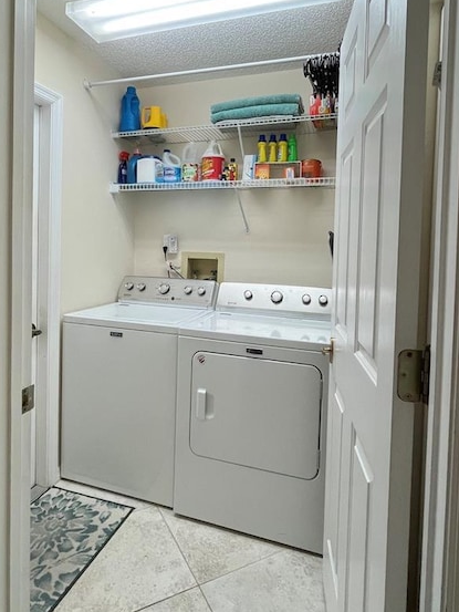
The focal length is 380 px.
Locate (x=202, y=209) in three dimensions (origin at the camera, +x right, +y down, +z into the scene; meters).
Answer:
(-0.19, -0.68, 2.53)

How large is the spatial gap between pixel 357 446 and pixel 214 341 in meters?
0.94

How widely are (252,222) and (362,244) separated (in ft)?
5.05

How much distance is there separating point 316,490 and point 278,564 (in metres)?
0.35

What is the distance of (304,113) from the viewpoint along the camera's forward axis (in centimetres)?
212

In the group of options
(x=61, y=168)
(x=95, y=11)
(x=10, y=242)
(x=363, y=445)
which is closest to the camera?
(x=10, y=242)

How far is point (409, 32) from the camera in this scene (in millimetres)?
606

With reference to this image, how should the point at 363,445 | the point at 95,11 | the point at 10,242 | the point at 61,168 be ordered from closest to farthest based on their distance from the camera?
the point at 10,242 < the point at 363,445 < the point at 95,11 < the point at 61,168

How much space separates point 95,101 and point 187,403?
1.91 meters

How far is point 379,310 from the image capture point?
2.64 ft

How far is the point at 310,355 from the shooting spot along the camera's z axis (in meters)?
1.72

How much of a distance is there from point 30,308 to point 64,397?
150cm

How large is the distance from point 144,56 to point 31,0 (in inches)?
65.6

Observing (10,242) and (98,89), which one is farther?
(98,89)

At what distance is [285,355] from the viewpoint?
1749 mm

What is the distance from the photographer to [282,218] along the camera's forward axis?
94.3 inches

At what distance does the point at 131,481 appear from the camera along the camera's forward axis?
83.9 inches

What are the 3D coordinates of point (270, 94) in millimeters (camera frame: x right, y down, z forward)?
(258, -1351, 2266)

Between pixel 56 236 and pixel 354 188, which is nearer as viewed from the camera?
pixel 354 188

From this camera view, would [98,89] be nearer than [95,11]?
No

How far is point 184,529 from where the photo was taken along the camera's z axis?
6.44 feet

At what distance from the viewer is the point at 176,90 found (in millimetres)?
2478

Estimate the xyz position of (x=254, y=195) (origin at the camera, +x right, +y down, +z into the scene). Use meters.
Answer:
(0.16, -0.74, 2.41)
